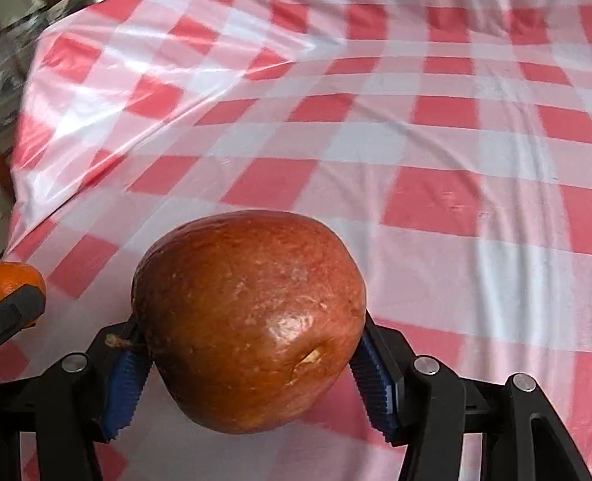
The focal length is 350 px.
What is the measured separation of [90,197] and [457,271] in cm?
32.2

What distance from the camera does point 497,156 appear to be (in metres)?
0.207

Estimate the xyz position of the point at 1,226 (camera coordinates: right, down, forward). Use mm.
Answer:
(-2091, -52, 1864)

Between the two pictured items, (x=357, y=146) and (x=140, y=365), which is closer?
(x=140, y=365)

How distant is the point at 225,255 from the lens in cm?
8.1

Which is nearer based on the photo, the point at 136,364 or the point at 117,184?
the point at 136,364

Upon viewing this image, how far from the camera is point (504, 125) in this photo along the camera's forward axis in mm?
228

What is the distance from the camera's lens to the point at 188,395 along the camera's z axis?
7.8cm

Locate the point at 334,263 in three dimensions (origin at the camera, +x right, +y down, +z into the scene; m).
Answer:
(0.010, 0.006, 0.090)

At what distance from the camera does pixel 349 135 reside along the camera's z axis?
26.5 centimetres

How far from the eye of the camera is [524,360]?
11.9 centimetres

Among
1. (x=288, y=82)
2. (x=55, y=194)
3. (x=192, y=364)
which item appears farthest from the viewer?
(x=288, y=82)

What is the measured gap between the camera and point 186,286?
0.256ft

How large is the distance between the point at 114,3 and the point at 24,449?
1.497 ft

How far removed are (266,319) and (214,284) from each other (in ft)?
0.047

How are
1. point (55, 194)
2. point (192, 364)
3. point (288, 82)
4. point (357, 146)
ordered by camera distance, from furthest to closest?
1. point (288, 82)
2. point (55, 194)
3. point (357, 146)
4. point (192, 364)

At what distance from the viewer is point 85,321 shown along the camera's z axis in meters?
0.192

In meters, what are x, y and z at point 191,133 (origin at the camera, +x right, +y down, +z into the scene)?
(-0.107, -0.111, 0.340)

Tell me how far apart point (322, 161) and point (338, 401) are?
0.168m

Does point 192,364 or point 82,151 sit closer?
point 192,364

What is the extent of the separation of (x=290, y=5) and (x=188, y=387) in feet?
1.645

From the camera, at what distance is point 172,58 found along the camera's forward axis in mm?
357

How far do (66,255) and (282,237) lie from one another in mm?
243
